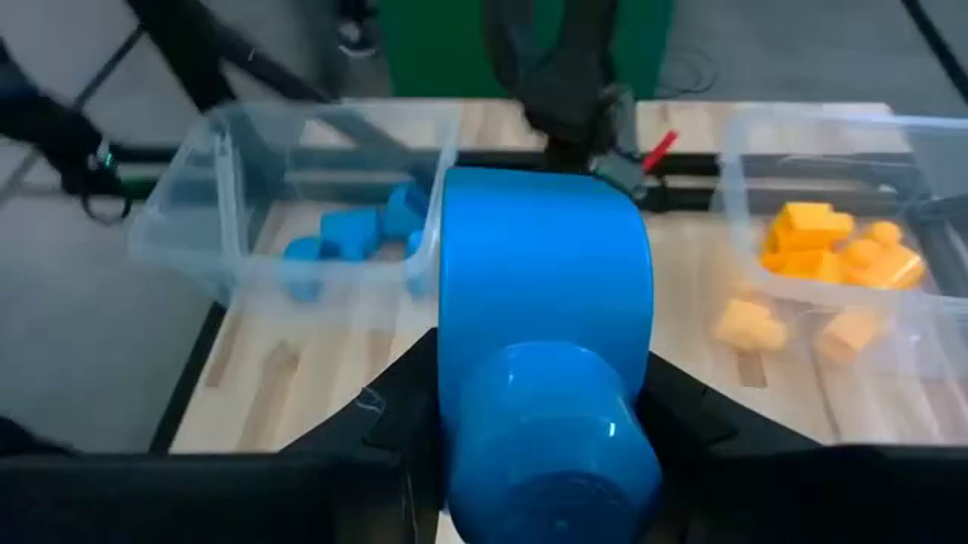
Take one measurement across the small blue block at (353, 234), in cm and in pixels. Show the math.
True span: about 6.2 cm
Edge pixels: (321, 234), (378, 234)
Apparent span = 378 - 321 = 57 px
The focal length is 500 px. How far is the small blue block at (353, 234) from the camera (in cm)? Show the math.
Depth = focal length * true span / apparent span = 500 * 6.2 / 57 = 54.4 cm
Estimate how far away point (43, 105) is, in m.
0.564
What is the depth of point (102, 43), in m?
2.495
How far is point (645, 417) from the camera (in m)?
0.076
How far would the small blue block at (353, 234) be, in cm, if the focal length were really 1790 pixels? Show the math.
Depth = focal length * true span / apparent span = 1790 * 6.2 / 57 = 194.7 cm
